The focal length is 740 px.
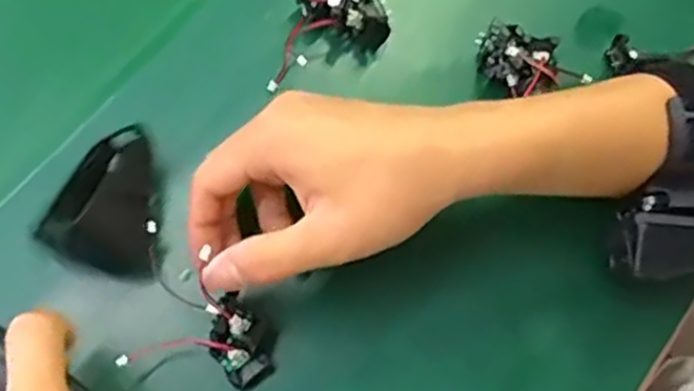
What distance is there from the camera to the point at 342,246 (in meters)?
0.308

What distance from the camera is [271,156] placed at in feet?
1.009

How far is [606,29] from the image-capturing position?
1.414 ft

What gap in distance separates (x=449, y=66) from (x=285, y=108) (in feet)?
0.446

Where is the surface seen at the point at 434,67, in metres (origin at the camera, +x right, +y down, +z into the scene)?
(0.049, -0.072, 0.413)

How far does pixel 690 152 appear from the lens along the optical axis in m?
0.326

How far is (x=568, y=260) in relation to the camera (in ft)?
1.187

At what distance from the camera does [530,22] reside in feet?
1.394

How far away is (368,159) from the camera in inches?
11.93

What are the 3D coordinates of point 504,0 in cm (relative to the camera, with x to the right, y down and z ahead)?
(9.1, -11.3, 42.9)

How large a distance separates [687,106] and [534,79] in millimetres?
84

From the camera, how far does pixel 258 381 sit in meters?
0.345

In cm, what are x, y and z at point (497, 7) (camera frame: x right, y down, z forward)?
(8.7, -10.8, 42.6)

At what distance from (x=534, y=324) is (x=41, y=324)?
223 mm

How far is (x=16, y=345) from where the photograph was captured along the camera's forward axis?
10.52 inches
